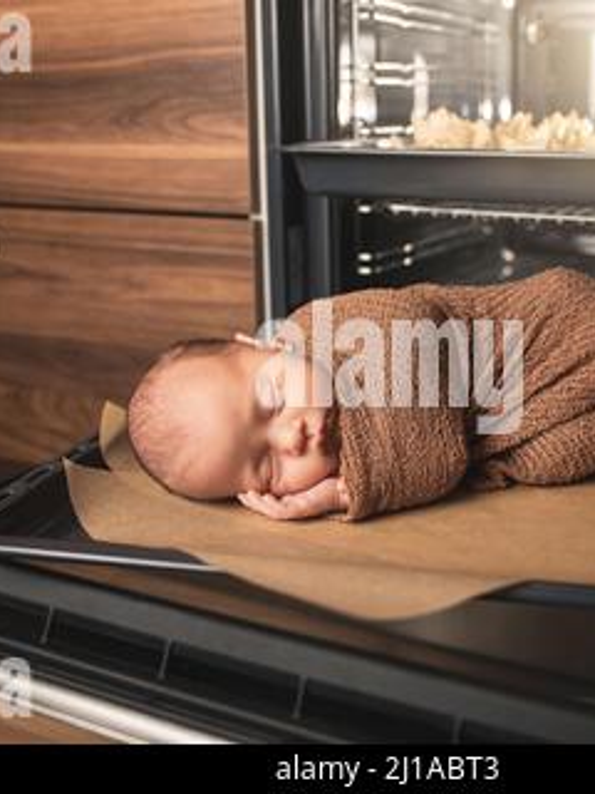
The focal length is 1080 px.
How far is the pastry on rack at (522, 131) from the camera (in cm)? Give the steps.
Edges: (493, 132), (543, 132)
Actual size ≈ 4.5 cm
Apparent size = 543 - 493 = 50 px
Distance from the camera = focal length × actual size / apparent size = 1080 × 4.5 / 50 = 97.2 cm
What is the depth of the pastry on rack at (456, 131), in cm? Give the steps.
Edges: (411, 129), (492, 129)
Actual size ≈ 7.2 cm
Apparent size = 492 - 411 = 81 px
Distance from the camera = focal length × actual size / apparent size = 1080 × 7.2 / 81 = 96.0 cm
